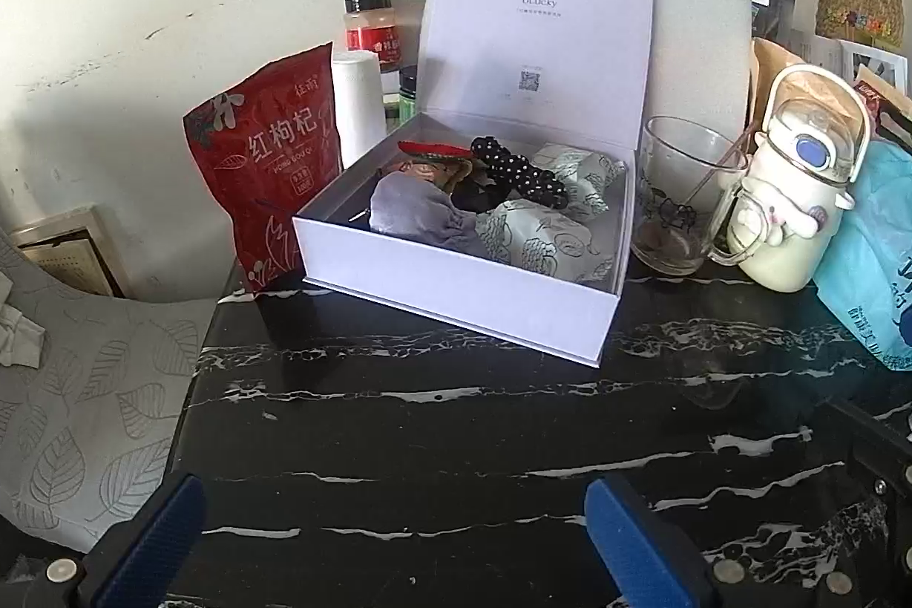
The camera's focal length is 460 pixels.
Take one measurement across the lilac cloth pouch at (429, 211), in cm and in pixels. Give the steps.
Physical span ≈ 7.4 cm
Edge pixels: (371, 198), (475, 222)
Apparent span = √((475 - 371)² + (222 - 198)²) = 107 px
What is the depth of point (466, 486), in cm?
22.9
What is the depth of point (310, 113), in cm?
31.4
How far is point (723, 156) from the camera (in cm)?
27.6
